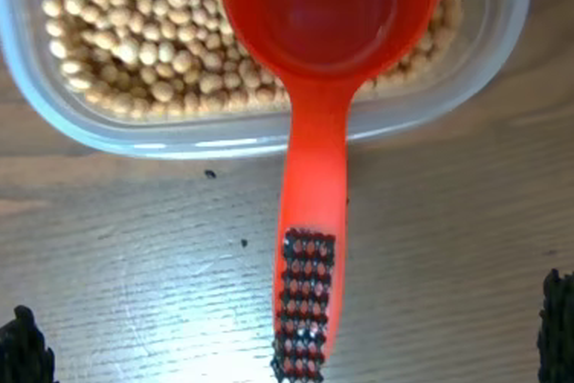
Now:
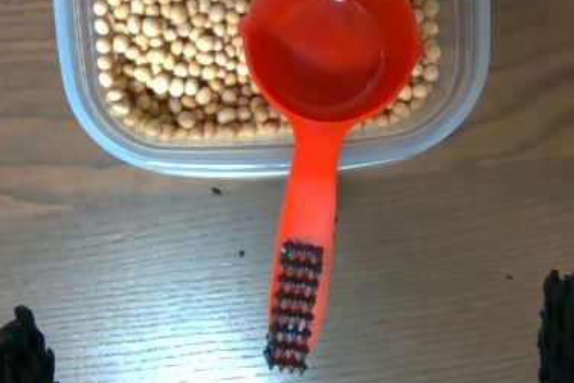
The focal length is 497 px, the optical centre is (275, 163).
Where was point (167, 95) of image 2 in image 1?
[138, 64]
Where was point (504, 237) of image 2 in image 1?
[545, 207]
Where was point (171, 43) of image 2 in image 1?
[137, 0]
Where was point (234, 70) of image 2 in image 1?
[217, 30]
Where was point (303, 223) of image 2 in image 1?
[307, 207]
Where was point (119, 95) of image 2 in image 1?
[78, 67]
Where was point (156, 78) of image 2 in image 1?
[122, 44]
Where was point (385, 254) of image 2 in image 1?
[408, 234]
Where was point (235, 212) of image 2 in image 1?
[234, 197]
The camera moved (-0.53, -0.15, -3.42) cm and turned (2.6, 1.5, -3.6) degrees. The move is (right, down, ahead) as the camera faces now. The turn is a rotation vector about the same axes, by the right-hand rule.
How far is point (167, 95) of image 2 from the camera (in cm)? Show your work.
Same point in image 1: (138, 64)
Lens distortion: small
Corrected for the turn = (138, 64) rotated by (-2.6, -1.5, 3.6) degrees = (131, 78)
Shift in x = 131 - 167 = -36 px
Pixels from centre = 131 - 275 = -144 px
Depth = (focal length * move right - pixels from centre * move ahead) / shift = (497 * (-0.53) - (-144) * (-3.42)) / (-36) = (-263.41 - 492.48) / (-36) = -755.89 / (-36) = 21.0 cm
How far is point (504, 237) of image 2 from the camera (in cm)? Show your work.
Same point in image 1: (545, 207)
Lens distortion: small
Corrected for the turn = (545, 207) rotated by (-2.6, -1.5, 3.6) degrees = (526, 245)
Shift in x = 526 - 504 = 22 px
Pixels from centre = 526 - 275 = 251 px
Depth = (focal length * move right - pixels from centre * move ahead) / shift = (497 * (-0.53) - 251 * (-3.42)) / 22 = (-263.41 - (-858.42)) / 22 = 595.01 / 22 = 27.0 cm
